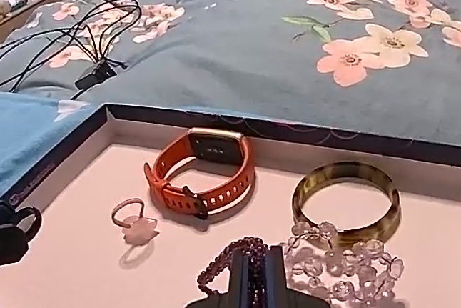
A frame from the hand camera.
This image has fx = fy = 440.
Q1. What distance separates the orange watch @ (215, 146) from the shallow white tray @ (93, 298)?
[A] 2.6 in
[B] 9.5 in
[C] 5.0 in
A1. C

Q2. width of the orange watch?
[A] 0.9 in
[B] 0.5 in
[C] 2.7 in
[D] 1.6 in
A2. C

